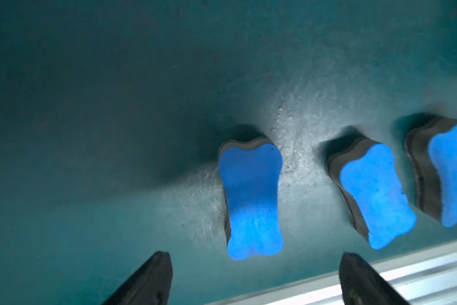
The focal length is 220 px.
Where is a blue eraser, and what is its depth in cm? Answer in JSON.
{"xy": [252, 197], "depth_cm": 12.9}
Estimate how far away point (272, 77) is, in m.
0.132
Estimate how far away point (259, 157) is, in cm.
12.6
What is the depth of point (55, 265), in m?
0.143
